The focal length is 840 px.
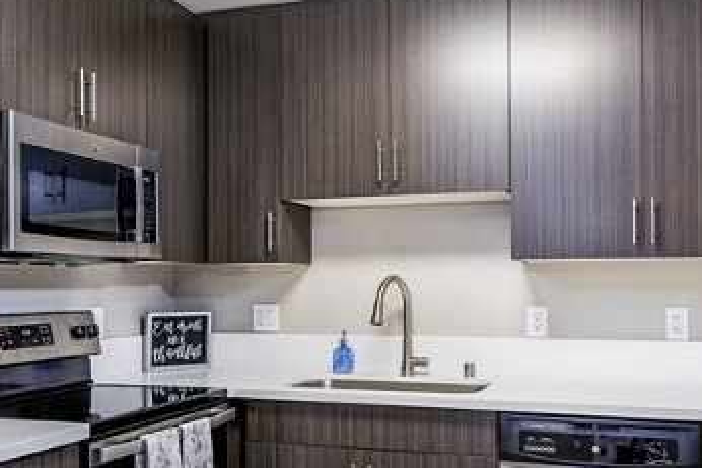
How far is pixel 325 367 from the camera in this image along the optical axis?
11.0 ft

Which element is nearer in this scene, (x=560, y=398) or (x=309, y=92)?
(x=560, y=398)

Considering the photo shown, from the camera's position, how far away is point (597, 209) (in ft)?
9.14

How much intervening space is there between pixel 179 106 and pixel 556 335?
1630 mm

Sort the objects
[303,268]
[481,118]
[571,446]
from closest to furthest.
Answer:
[571,446] < [481,118] < [303,268]

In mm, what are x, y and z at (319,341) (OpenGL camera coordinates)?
(-127, -437, -3370)

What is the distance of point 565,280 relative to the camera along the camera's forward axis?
307 cm

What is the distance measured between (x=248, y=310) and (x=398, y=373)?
2.37 ft

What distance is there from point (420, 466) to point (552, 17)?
1568 mm

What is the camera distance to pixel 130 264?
10.3ft

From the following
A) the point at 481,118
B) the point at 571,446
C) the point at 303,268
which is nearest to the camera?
the point at 571,446

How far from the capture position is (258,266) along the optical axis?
3.52 m

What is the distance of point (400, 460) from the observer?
2.62 m

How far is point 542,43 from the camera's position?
2.89 metres

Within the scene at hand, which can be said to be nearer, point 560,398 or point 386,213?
point 560,398

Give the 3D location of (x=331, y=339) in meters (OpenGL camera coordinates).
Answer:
(-0.08, -0.43, -3.36)

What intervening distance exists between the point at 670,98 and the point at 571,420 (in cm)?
111

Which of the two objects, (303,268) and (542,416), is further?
(303,268)

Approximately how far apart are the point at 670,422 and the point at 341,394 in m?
1.00

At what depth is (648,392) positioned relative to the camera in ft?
8.68

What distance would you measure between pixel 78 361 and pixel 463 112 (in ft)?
5.23

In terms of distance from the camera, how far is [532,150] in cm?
286

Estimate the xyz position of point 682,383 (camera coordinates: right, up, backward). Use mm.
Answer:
(1149, -520, -2851)
